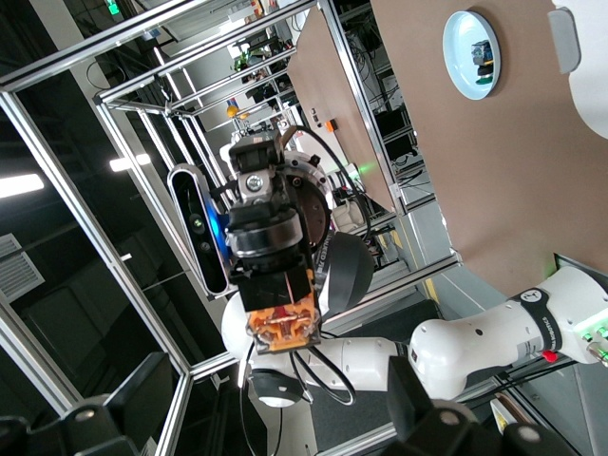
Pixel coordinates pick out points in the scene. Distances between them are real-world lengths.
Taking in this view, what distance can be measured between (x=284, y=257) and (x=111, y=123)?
1852 mm

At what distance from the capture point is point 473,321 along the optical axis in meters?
0.76

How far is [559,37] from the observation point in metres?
0.38

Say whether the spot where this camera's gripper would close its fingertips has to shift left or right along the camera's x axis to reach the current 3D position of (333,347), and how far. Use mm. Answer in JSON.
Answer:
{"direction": "right", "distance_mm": 69}

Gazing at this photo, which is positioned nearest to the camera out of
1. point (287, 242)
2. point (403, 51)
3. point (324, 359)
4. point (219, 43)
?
point (287, 242)

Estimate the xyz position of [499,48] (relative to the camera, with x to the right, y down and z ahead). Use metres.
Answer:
(0.371, -0.348, 0.701)

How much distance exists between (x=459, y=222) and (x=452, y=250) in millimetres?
206

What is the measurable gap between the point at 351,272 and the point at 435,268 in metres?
0.99

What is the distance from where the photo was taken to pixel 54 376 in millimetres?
823

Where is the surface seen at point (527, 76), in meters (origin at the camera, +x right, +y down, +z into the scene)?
(0.402, -0.278, 0.662)

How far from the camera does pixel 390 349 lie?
75.0 centimetres

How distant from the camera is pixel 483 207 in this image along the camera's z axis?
3.423 feet

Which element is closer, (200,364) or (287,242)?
(287,242)

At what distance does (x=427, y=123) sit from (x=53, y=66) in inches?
45.65

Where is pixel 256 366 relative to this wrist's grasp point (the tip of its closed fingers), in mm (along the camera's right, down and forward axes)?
(-72, 165, 439)

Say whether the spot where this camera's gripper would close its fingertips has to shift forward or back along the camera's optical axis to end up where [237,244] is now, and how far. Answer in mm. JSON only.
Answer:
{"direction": "forward", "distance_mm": 126}

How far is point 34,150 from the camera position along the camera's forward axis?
1.14 m

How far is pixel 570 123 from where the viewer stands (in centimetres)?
61.6

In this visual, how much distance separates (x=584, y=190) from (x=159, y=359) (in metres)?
0.76

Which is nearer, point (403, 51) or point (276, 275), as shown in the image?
point (276, 275)

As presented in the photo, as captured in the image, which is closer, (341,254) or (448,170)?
(341,254)

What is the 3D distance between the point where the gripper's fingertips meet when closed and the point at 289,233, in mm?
142

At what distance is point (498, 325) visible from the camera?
0.73m

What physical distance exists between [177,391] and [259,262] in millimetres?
1299

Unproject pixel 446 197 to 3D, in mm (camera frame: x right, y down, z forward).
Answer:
(483, -111, 1261)

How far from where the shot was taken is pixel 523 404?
4.724 feet

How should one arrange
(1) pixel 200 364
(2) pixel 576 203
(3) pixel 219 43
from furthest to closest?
(3) pixel 219 43 > (1) pixel 200 364 > (2) pixel 576 203
